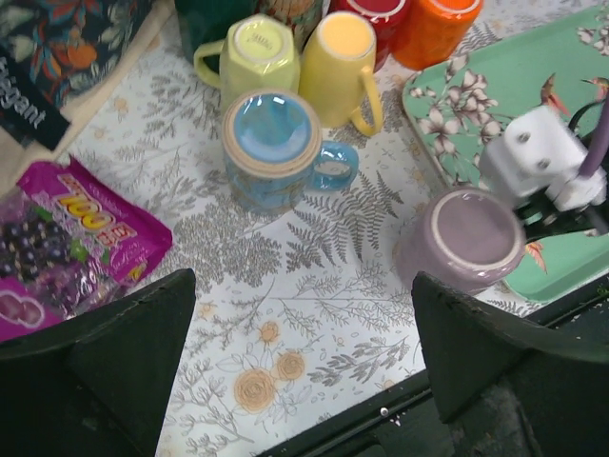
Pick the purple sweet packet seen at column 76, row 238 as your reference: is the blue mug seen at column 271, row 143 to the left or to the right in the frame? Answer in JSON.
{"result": "right"}
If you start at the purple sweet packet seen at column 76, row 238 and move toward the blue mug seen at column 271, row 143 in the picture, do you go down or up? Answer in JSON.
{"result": "up"}
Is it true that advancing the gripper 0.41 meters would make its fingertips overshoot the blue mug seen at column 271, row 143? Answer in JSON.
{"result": true}
